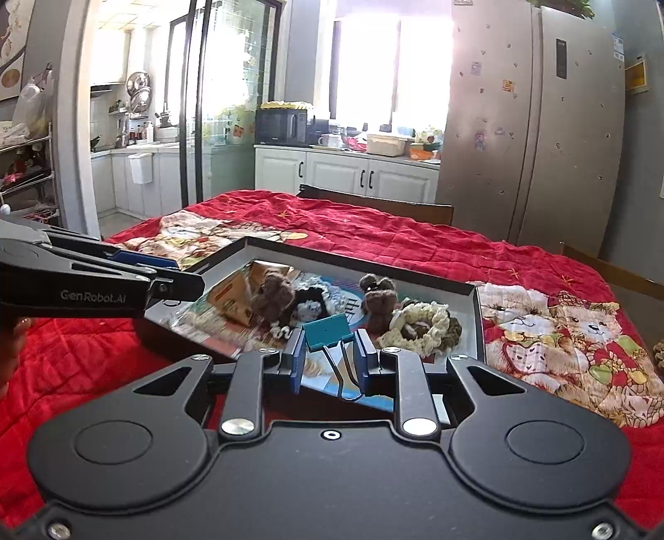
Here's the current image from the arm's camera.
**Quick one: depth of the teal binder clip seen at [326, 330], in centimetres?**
15.2 cm.

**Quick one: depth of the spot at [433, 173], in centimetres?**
171.4 cm.

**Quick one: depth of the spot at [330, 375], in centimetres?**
25.4 cm.

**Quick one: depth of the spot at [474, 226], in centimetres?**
136.2 cm.

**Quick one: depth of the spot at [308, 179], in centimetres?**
208.8 cm.

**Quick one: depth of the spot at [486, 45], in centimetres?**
102.3 cm.

